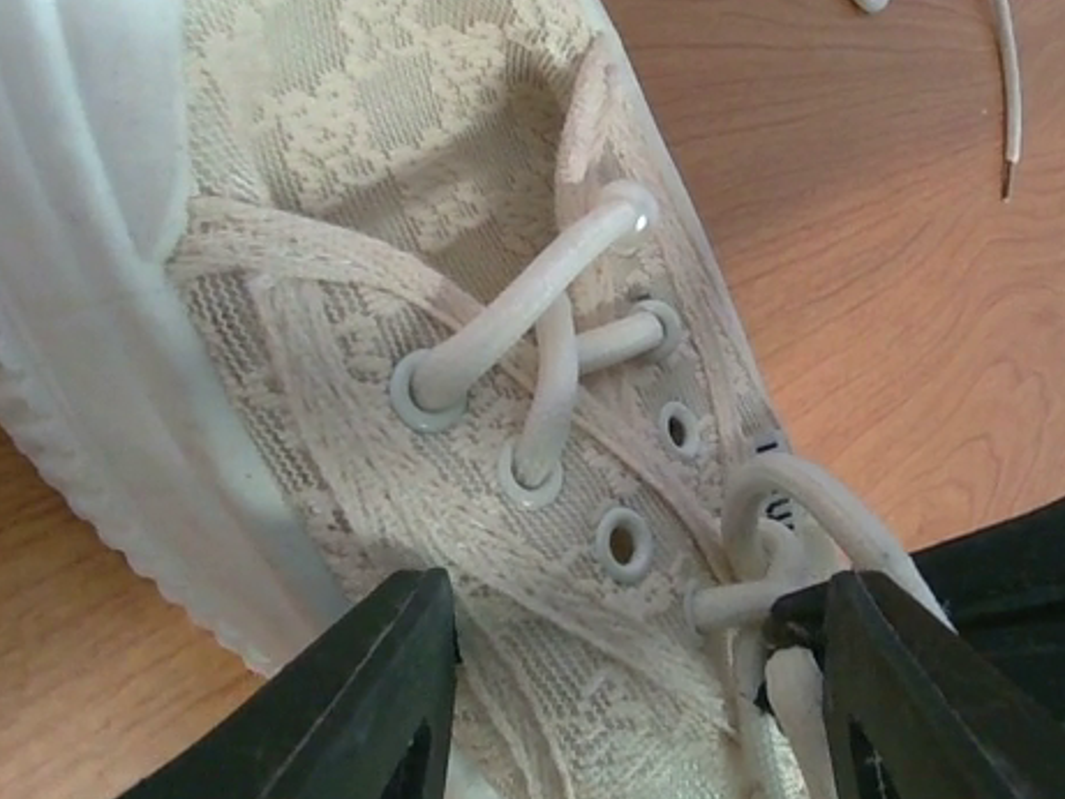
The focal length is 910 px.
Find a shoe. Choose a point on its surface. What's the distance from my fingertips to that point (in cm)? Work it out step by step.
Where the fingertips would meet: pixel (642, 627), depth: about 9.5 cm
Shoe: pixel (308, 245), depth: about 9.0 cm
Ahead = object depth - fingertip depth = 9.0 - 9.5 = -0.5 cm
Right of the fingertips: about -3.3 cm
Down from the fingertips: about -4.0 cm
Total distance = sqrt(ahead^2 + right^2 + down^2) = sqrt((-0.5)^2 + (-3.3)^2 + (-4.0)^2) = 5.2 cm
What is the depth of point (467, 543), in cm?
9.5
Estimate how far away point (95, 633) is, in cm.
11.4
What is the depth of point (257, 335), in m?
0.09
